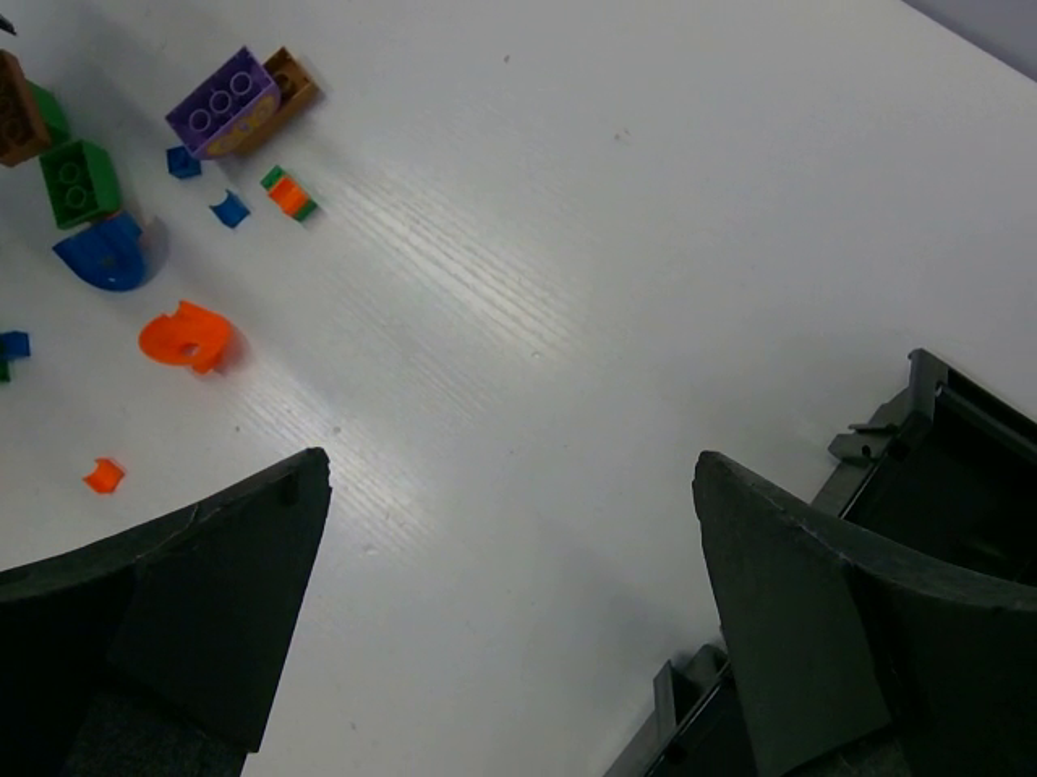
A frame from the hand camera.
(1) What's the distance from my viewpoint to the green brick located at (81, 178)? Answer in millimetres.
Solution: Approximately 382 mm.
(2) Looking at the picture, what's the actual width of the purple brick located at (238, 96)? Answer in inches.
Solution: Around 1.5 in across.
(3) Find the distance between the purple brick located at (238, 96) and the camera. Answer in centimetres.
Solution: It's about 35.7 cm away.
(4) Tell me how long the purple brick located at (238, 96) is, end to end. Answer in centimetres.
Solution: Roughly 6.3 cm at its longest.
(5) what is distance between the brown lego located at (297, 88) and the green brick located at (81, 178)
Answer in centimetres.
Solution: 14.3 cm or so.
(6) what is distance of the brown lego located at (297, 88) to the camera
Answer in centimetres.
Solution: Looks like 37.9 cm.
